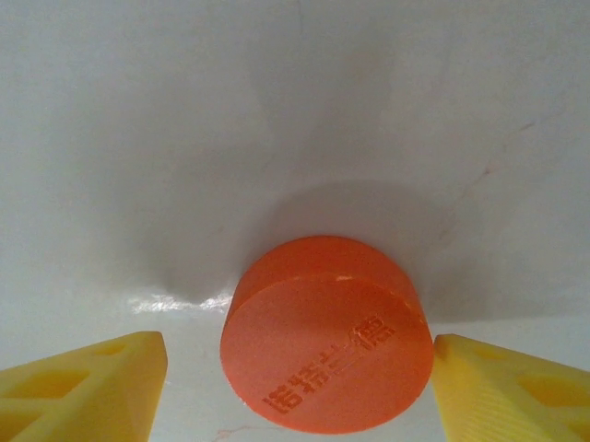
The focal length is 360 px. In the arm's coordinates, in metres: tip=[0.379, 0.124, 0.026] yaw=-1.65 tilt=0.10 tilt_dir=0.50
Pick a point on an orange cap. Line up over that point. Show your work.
Orange cap: at (328, 354)
Spot straight below the gripper: (298, 350)
Error right in the image ≈ 0.008 m
Error up in the image ≈ 0.006 m
Image right, in the arm's axes = (cos(yaw), sin(yaw)) = (cos(-1.65), sin(-1.65)) = (-0.079, -0.997)
Image up, in the arm's axes = (-sin(yaw), cos(yaw)) = (0.997, -0.079)
Move = error right × image right + error up × image up = 0.008 × (-0.079, -0.997) + 0.006 × (0.997, -0.079) = (0.005, -0.008) m
Target = tip + move = (0.379, 0.124) + (0.005, -0.008) = (0.384, 0.116) m
Length of the move = √(0.005² + (-0.008)²) = 0.009 m
Already lined up (within 0.02 m)? 0.009 < 0.02, so yes
